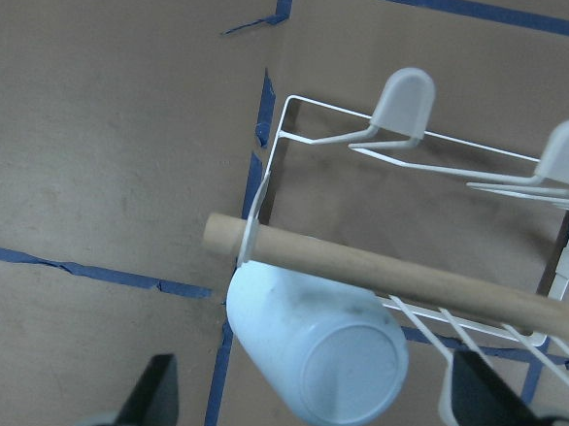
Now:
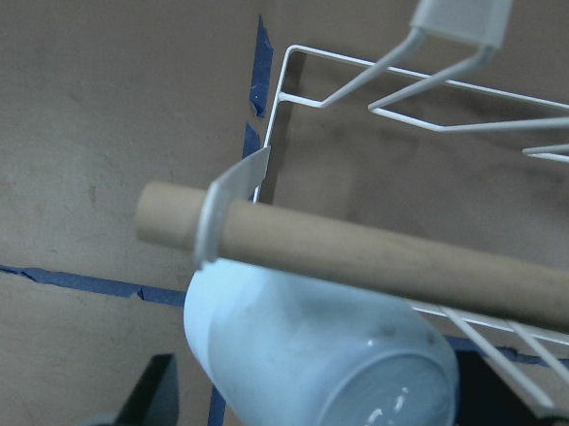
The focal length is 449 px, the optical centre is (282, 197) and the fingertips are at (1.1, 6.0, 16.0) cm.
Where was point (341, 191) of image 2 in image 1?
[326, 209]
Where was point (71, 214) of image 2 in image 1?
[105, 220]
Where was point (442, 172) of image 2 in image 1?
[405, 197]
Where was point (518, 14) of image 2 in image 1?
[467, 77]
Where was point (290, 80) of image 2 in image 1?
[288, 120]
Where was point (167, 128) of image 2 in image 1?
[188, 153]
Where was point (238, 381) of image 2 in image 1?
[259, 336]
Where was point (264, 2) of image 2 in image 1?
[270, 58]
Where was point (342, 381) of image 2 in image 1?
[323, 337]
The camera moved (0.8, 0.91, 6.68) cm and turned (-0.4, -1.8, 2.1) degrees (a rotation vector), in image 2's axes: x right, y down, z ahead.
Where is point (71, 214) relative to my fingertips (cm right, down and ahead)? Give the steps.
Match in image 1: (105, 220)
Lens distortion: small
Without the rotation = (105, 220) rotated by (0.4, 1.8, -2.1) degrees = (122, 223)
Disparity in x = 122 − 71 = 51 px
Pixels from centre = 122 − 282 = -160 px
Depth = (focal length × move right − pixels from centre × move ahead) ÷ disparity = (449 × 0.8 − (-160) × 6.68) ÷ 51 = (359.2 − (-1068.8)) ÷ 51 = 1428 ÷ 51 = 28.0 cm
Right of the camera = (x − centre x) × depth ÷ focal length = (71 − 282) × 28.0 ÷ 449 = -13.2 cm
Down from the camera = (y − centre y) × depth ÷ focal length = (214 − 197) × 28.0 ÷ 449 = 1.1 cm
Offset = (right, down, depth) − fingertips = (-13.2, 1.1, 28.0) − (1.1, 6.0, 16.0) = (-14.3, -4.9, 12.0) cm
Between the fingers? no
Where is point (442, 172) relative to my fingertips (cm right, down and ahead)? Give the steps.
Match in image 1: (405, 197)
Lens distortion: small
Without the rotation = (405, 197) rotated by (0.4, 1.8, -2.1) degrees = (420, 189)
Disparity in x = 420 − 442 = -22 px
Pixels from centre = 420 − 282 = 138 px
Depth = (focal length × move right − pixels from centre × move ahead) ÷ disparity = (449 × 0.8 − 138 × 6.68) ÷ (-22) = (359.2 − 921.84) ÷ (-22) = -562.64 ÷ (-22) = 25.6 cm
Right of the camera = (x − centre x) × depth ÷ focal length = (442 − 282) × 25.6 ÷ 449 = 9.1 cm
Down from the camera = (y − centre y) × depth ÷ focal length = (172 − 197) × 25.6 ÷ 449 = -1.4 cm
Offset = (right, down, depth) − fingertips = (9.1, -1.4, 25.6) − (1.1, 6.0, 16.0) = (8.0, -7.4, 9.6) cm
Between the fingers? no
